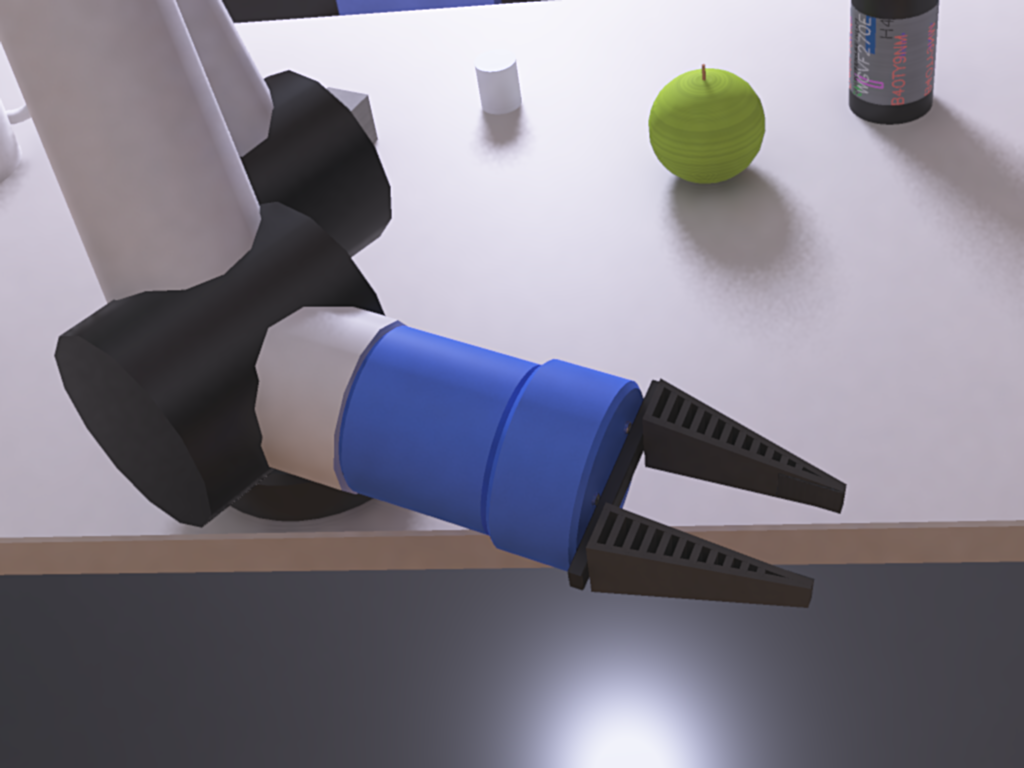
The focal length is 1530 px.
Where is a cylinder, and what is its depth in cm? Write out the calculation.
Pixel: (498, 81)
Edges: (493, 49), (503, 113)
Size in the image = sqrt((503 - 493)**2 + (113 - 49)**2) = 65 px
Real size ~ 4.4 cm
Distance from the camera = focal length * real size / size in the image = 1530 * 4.4 / 65 = 103.6 cm
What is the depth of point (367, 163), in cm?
72.0
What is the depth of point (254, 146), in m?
0.70
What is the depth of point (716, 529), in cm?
75.7
